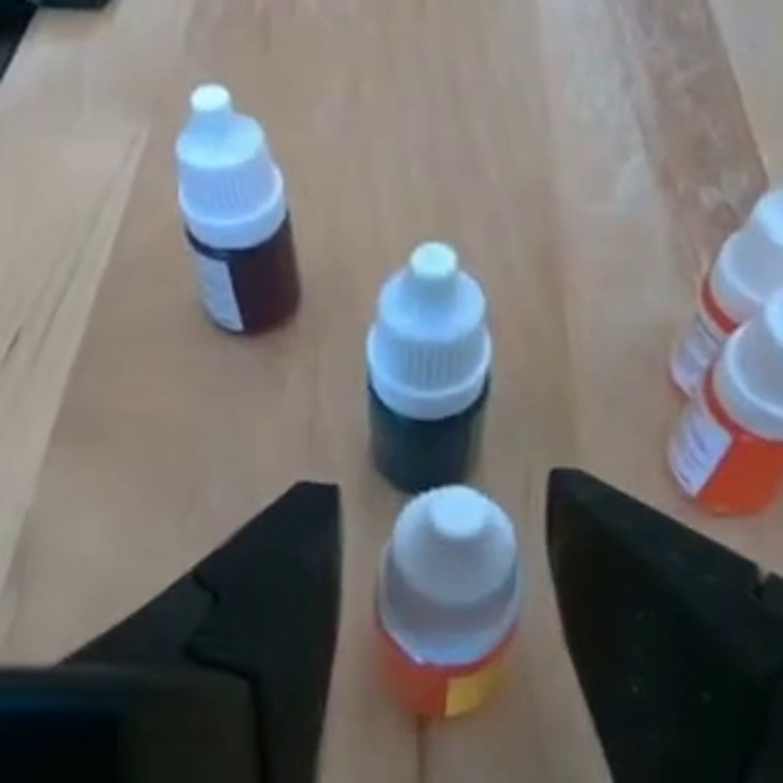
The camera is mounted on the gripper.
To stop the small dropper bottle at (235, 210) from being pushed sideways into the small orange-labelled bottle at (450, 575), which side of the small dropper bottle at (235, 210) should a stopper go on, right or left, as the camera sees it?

right

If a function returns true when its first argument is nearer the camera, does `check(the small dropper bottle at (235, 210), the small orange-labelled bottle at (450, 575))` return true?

no

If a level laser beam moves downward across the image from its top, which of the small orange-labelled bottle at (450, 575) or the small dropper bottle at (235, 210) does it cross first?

the small dropper bottle

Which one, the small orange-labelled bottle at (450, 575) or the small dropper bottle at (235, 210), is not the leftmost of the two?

the small orange-labelled bottle

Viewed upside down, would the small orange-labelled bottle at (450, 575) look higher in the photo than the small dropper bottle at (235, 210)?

yes

